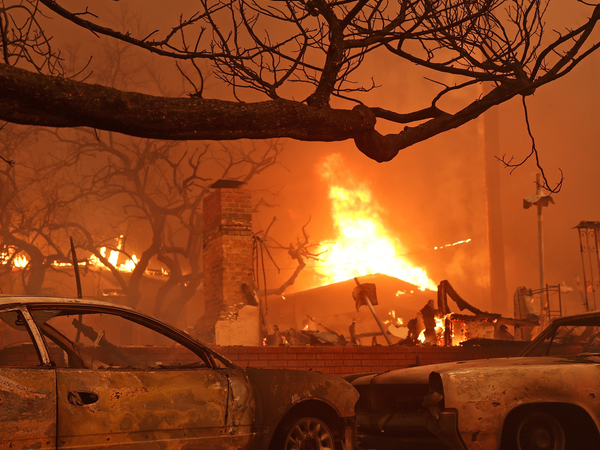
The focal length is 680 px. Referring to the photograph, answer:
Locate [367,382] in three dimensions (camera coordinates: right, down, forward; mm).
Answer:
(633, 1472, 6354)

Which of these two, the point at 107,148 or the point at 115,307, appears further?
the point at 107,148

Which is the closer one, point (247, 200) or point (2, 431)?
point (2, 431)

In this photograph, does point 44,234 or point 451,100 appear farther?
point 451,100

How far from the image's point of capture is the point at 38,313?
4.24 m

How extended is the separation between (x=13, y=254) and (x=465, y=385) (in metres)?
23.8

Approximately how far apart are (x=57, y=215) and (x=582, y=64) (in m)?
23.3

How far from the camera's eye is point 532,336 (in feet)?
56.4

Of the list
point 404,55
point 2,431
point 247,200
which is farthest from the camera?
point 247,200

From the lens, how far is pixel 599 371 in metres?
5.65

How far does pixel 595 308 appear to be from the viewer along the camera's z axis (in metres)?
18.2

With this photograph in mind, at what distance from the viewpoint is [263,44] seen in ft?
19.4

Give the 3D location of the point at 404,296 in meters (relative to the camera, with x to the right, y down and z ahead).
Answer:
(4.45, 3.02, 28.99)

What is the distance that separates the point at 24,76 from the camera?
3.01 meters

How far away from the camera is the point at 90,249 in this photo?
90.1 ft

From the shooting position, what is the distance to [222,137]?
354 cm

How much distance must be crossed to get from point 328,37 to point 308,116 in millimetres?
1895

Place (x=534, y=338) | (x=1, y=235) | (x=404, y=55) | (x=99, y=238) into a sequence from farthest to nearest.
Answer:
(x=99, y=238), (x=1, y=235), (x=534, y=338), (x=404, y=55)

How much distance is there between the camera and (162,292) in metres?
27.0

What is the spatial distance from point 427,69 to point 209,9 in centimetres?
3127

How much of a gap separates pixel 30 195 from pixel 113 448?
88.5 ft

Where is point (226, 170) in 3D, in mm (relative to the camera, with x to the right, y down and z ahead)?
(-3205, -2348, 29755)

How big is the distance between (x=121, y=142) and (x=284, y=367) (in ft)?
74.3
